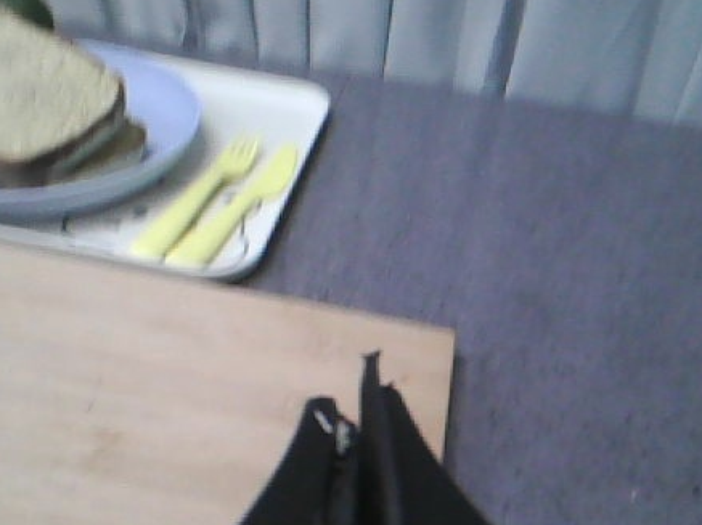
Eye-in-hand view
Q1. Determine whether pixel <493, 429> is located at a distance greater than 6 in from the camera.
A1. yes

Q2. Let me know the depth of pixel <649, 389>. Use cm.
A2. 42.7 cm

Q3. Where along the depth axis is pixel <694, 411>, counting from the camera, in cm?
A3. 41.6 cm

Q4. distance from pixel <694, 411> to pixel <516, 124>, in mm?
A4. 333 mm

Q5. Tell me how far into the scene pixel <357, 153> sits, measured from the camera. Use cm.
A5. 61.4 cm

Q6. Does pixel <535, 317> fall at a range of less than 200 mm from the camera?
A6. no

